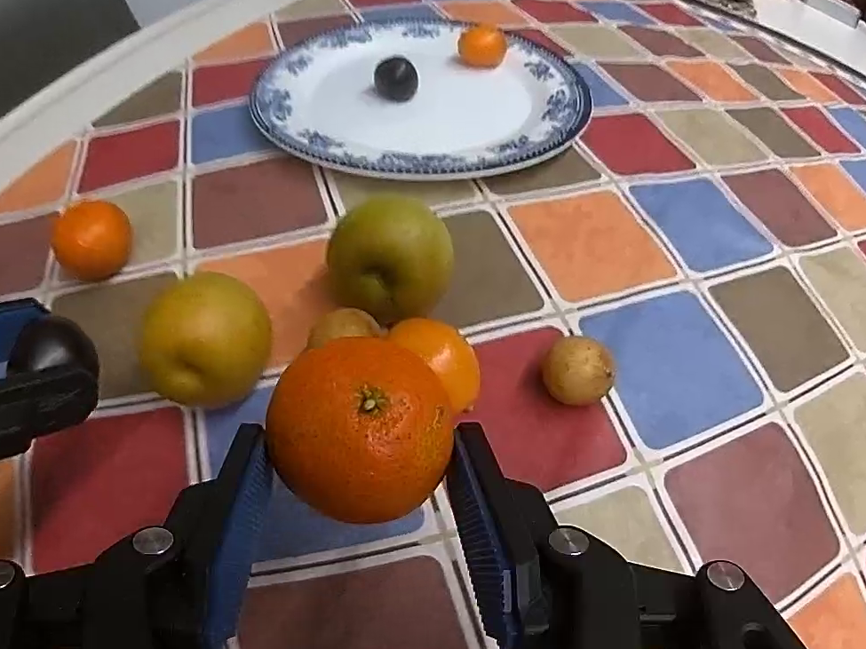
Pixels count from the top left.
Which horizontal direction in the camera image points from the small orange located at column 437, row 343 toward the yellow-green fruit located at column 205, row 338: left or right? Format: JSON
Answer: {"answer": "left"}
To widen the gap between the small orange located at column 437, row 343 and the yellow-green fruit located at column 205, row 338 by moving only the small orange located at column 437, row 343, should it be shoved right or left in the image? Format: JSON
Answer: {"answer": "right"}
